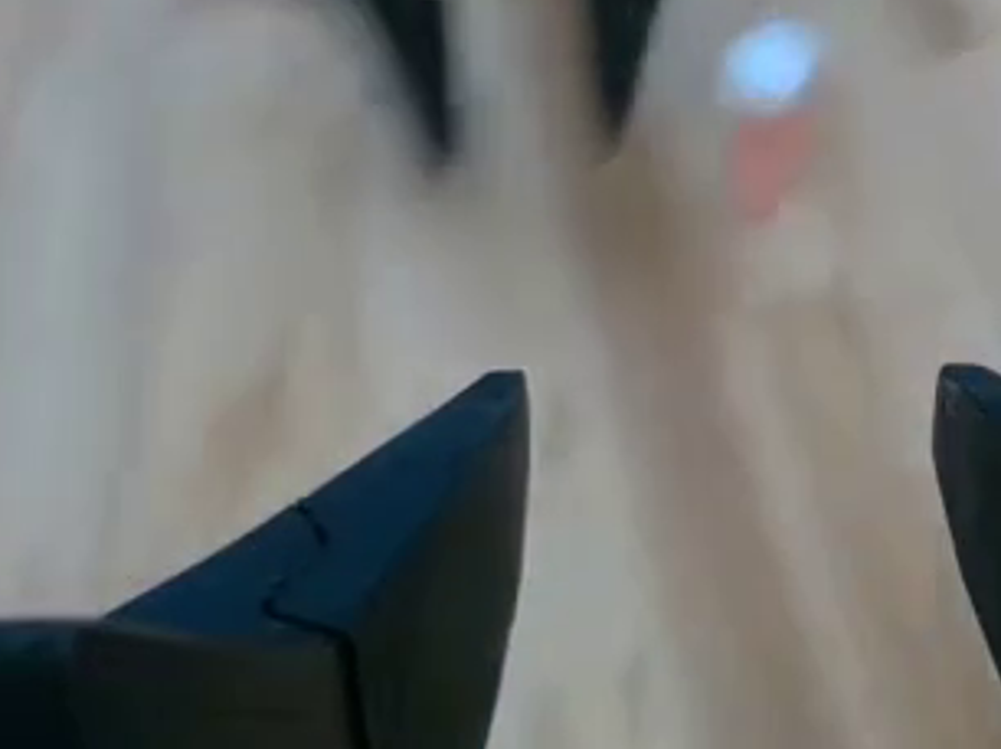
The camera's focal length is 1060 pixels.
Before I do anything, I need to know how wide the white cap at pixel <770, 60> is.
2.7 centimeters wide.

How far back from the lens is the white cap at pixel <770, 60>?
I'd estimate 31.4 centimeters.

